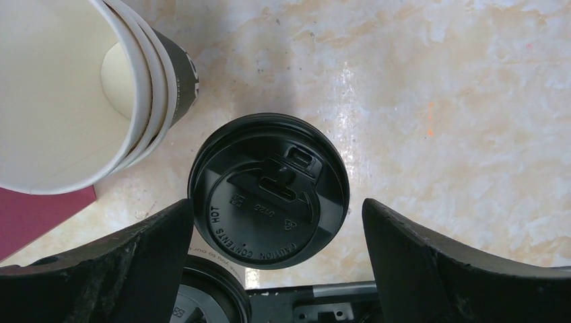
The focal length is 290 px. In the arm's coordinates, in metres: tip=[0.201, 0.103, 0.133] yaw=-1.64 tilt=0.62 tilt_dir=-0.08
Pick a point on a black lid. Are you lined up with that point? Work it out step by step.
Black lid: at (268, 182)
Spot straight below the gripper: (278, 200)
Offset right in the image ≈ -0.006 m
Offset up in the image ≈ 0.010 m
Image right, in the arm's axes = (cos(yaw), sin(yaw)) = (cos(-1.64), sin(-1.64)) = (-0.069, -0.998)
Image up, in the arm's axes = (-sin(yaw), cos(yaw)) = (0.998, -0.069)
Move = offset right * image right + offset up * image up = -0.006 * (-0.069, -0.998) + 0.010 * (0.998, -0.069) = (0.010, 0.005) m
New position = tip + move = (0.201, 0.103) + (0.010, 0.005) = (0.211, 0.108) m
Distance to move = sqrt(0.010^2 + 0.005^2) = 0.011 m
Lined up (within 0.02 m)? 0.011 < 0.02, so yes
